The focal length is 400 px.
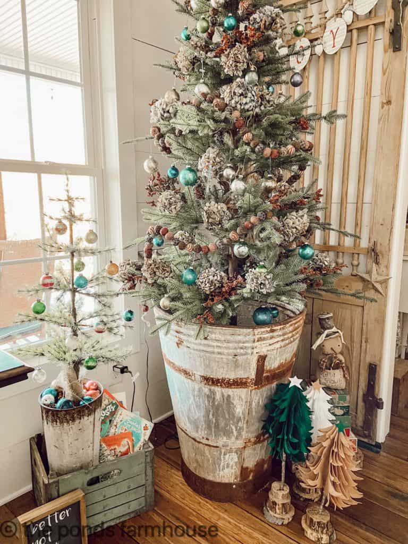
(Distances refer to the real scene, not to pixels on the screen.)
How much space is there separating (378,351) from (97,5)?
222 centimetres

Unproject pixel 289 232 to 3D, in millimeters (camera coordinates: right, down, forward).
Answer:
(324, -149, 1508)

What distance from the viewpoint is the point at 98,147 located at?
2.03m

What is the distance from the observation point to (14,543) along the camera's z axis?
1.48 meters

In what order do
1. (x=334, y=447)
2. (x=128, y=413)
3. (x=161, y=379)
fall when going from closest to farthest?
(x=334, y=447)
(x=128, y=413)
(x=161, y=379)

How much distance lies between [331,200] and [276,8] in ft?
3.42

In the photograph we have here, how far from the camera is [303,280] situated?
1693 mm

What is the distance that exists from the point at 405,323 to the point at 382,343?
1038mm

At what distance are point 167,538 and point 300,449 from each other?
0.61m

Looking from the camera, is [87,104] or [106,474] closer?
[106,474]

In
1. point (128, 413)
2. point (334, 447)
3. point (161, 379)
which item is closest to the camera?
point (334, 447)

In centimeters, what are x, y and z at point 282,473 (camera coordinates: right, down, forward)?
(31, 80, 159)

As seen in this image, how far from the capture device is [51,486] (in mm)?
1424

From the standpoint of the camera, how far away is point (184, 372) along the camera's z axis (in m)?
1.62

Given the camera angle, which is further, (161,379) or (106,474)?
(161,379)

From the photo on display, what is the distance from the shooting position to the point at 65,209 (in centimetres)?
191

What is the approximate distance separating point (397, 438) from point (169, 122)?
2.02 meters

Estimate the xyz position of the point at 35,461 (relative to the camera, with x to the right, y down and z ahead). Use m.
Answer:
(-0.69, 0.77, 1.63)

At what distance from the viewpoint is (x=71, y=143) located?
6.37 ft

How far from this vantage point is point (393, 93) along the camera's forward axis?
1.90 m

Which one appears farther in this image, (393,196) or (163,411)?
(163,411)

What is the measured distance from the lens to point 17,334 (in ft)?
5.91

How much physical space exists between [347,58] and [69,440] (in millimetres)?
2244
